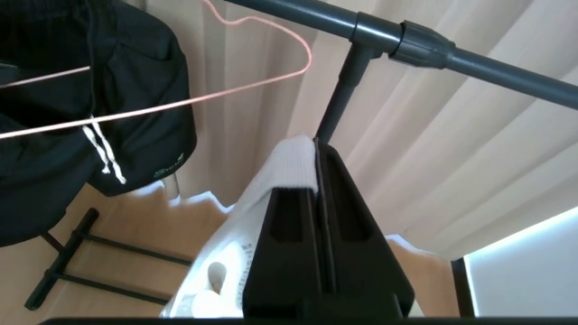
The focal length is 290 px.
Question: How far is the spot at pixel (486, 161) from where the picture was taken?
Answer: around 34.8in

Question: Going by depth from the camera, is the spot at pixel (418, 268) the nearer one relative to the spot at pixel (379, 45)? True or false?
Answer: false

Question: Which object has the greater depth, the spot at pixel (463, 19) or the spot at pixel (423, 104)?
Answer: the spot at pixel (423, 104)

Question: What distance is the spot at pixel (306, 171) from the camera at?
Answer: around 4.2in

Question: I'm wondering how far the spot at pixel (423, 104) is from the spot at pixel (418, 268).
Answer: around 35.7in

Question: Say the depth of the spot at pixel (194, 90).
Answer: around 35.3in

